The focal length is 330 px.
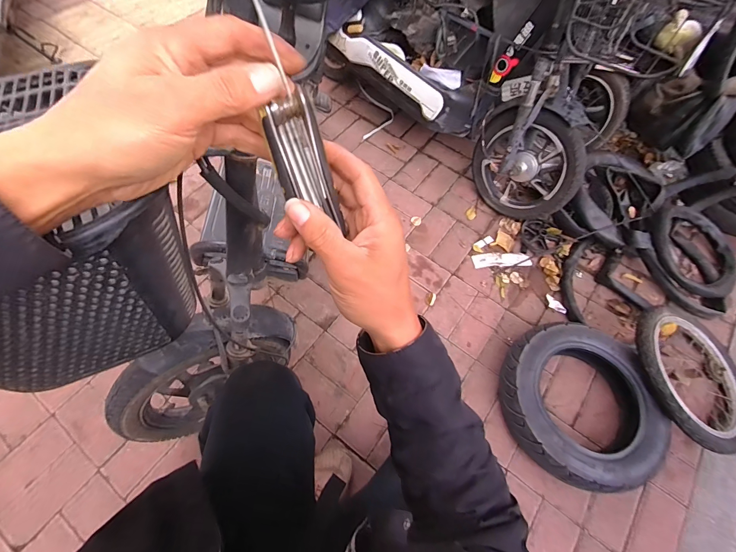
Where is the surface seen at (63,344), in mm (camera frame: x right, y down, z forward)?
(-272, 61, 293)

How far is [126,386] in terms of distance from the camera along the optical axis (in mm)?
555

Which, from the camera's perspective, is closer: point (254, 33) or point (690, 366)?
point (254, 33)

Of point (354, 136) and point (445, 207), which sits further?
point (354, 136)

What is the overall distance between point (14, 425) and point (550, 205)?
1571 mm

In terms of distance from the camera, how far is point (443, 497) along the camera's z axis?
0.300 metres

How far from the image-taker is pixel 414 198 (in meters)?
1.184

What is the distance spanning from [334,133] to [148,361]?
3.513 ft

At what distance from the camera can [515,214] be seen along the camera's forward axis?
1.129 m

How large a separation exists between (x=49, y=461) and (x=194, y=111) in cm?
103.5

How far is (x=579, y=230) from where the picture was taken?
107.3 cm

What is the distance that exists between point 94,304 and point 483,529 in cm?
38.4

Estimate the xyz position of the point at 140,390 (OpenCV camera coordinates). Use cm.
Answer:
(-38.9, 19.5, 56.1)

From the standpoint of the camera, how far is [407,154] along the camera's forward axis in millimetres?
1286

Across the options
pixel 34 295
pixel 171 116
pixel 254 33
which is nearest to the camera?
pixel 171 116

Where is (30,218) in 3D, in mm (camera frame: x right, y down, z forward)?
(-184, -31, 178)

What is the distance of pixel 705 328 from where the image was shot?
3.371ft

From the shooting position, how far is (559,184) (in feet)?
3.245

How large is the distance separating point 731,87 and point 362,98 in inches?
46.95

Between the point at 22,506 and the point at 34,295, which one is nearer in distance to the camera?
the point at 34,295

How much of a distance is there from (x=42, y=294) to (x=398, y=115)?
137.4 cm

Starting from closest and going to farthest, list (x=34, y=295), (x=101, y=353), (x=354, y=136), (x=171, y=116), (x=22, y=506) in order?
(x=171, y=116), (x=34, y=295), (x=101, y=353), (x=22, y=506), (x=354, y=136)

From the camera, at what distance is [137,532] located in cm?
27.1
